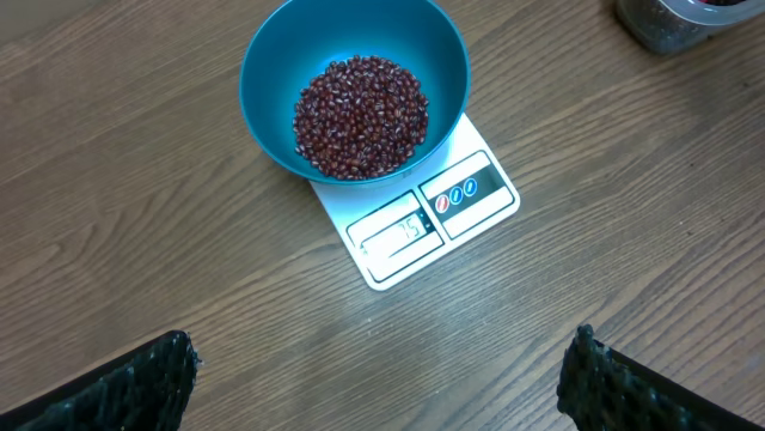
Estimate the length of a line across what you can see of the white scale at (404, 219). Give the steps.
Physical size: about 15.2 cm
Edge pixels: (342, 240), (491, 154)
Size in the image = sqrt((491 - 342)^2 + (240 - 154)^2) = 172 px
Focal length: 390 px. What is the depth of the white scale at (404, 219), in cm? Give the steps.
Distance = focal length * physical size / size in the image = 390 * 15.2 / 172 = 34.5 cm
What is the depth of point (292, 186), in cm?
37.0
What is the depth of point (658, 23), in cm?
33.9
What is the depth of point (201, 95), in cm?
40.2
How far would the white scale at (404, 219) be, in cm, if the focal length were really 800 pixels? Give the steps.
Distance = focal length * physical size / size in the image = 800 * 15.2 / 172 = 70.7 cm
